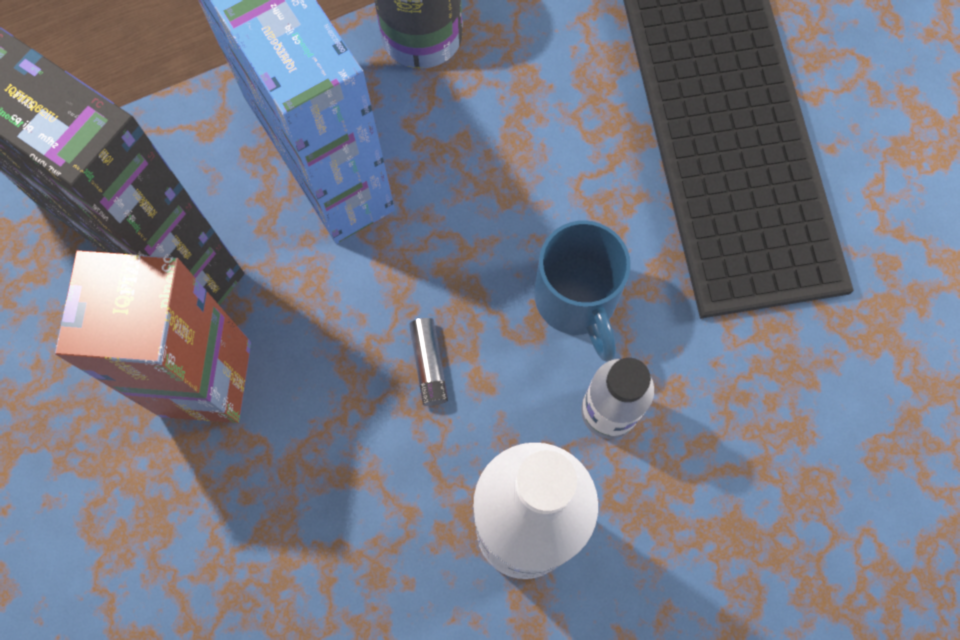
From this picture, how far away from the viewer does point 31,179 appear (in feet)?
2.237

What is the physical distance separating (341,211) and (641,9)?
0.341 m

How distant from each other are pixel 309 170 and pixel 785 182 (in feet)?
1.348

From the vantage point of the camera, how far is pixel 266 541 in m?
0.771

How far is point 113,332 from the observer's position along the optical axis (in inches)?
23.94

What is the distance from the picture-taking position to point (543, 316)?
81.6cm

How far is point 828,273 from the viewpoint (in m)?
0.815

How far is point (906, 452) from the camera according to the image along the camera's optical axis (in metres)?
0.788

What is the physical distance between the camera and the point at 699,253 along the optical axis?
824 mm

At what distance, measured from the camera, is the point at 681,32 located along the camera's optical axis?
2.894 ft

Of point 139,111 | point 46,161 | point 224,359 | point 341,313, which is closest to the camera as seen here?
point 46,161

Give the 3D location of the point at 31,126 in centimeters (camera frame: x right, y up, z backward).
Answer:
(-26.2, 11.3, -56.8)

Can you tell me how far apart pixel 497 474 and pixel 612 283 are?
29.7 cm

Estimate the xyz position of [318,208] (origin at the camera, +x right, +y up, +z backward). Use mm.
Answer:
(-132, 91, -797)

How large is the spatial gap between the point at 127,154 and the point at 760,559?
0.550 meters

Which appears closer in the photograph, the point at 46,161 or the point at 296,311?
the point at 46,161

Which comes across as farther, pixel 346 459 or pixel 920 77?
pixel 920 77
